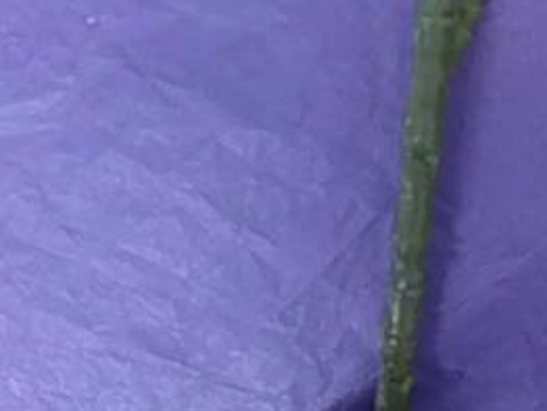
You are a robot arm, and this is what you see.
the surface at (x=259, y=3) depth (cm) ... 9.3
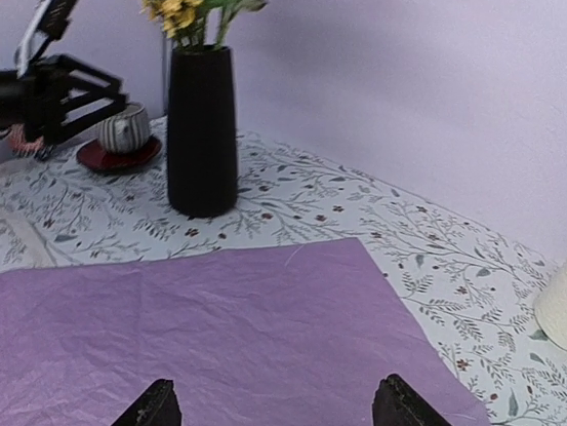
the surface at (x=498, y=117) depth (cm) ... 43.7
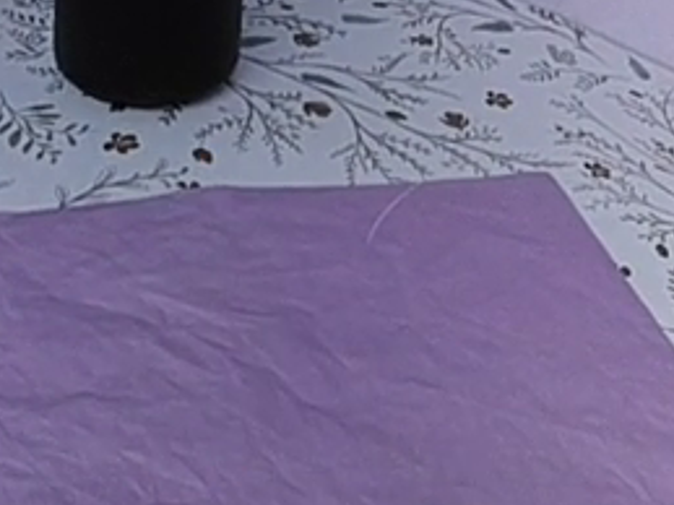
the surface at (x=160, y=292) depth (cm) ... 33.8
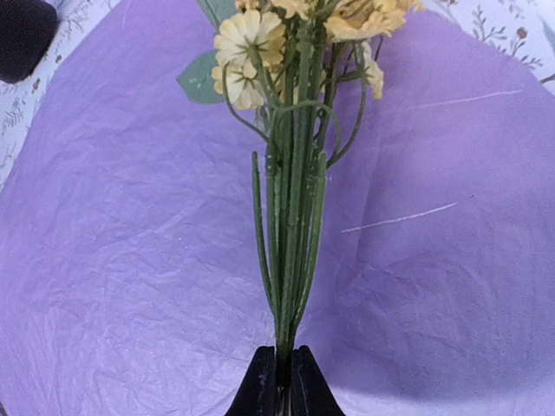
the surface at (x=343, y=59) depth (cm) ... 10.1
